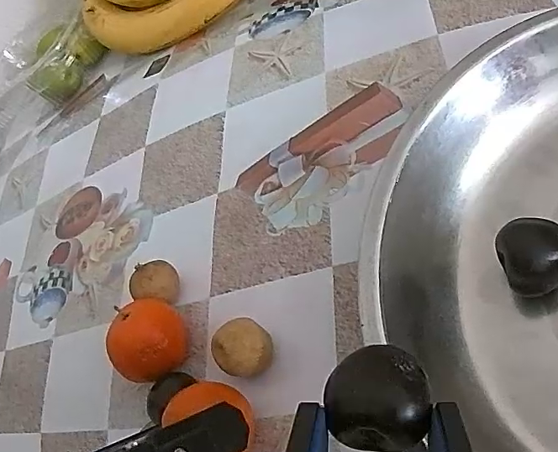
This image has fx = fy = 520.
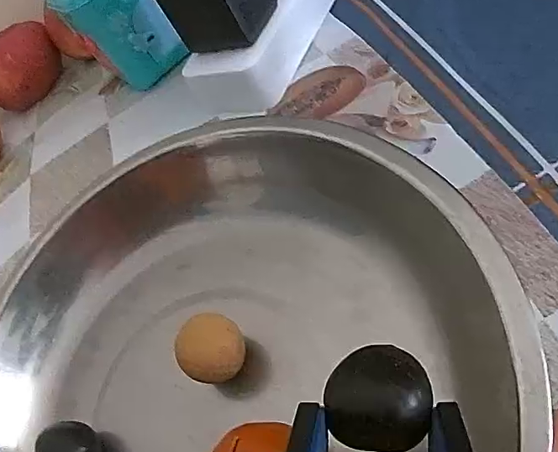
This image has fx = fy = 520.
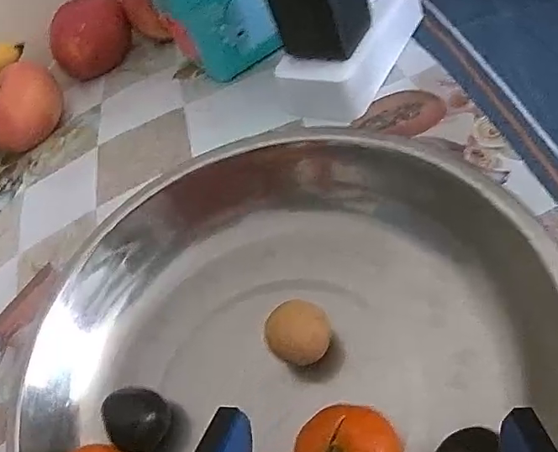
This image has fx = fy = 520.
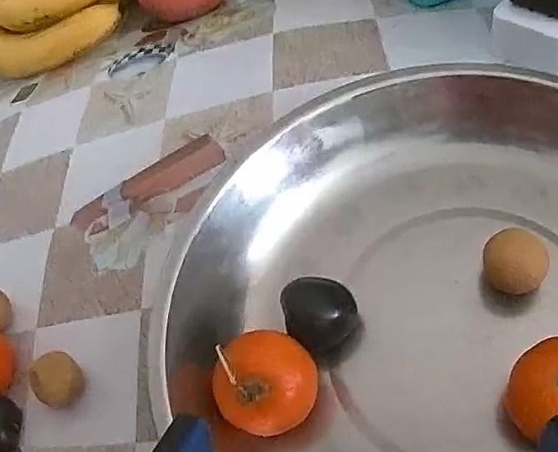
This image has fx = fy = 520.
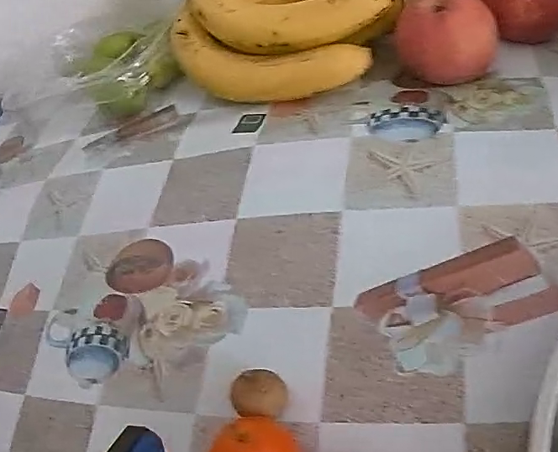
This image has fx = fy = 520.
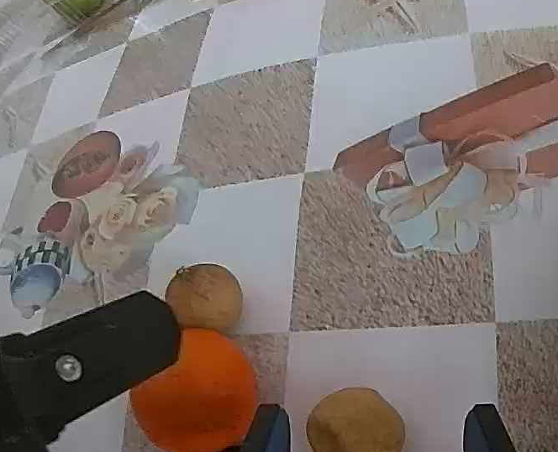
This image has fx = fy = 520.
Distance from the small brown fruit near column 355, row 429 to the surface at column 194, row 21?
Best guess: 245 mm.
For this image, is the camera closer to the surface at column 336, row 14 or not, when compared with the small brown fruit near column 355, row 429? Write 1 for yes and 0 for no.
0
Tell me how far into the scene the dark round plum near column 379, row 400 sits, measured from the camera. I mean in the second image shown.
111 mm.
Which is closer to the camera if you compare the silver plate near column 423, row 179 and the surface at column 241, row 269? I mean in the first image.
The silver plate near column 423, row 179.
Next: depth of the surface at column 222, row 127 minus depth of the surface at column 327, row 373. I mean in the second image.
Looks like 40 mm.
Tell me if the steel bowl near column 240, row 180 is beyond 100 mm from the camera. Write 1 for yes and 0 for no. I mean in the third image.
1
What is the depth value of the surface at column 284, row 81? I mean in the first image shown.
Roughly 300 mm from the viewpoint.
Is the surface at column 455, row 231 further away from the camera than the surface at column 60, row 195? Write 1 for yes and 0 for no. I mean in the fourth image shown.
0
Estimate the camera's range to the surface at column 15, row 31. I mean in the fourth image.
It's roughly 389 mm from the lens.
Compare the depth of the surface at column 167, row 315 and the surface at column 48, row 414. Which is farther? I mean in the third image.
The more distant is the surface at column 167, row 315.
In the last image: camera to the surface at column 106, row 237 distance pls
Approximately 230 mm.
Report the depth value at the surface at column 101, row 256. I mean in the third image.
Depth: 238 mm.
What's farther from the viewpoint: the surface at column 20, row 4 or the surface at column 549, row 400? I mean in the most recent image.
The farther one is the surface at column 20, row 4.
